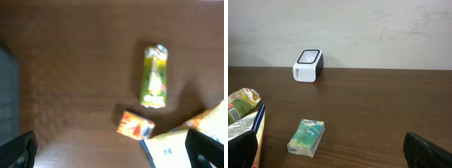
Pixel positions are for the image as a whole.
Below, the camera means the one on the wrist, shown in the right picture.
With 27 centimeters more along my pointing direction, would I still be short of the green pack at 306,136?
no

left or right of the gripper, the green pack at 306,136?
left

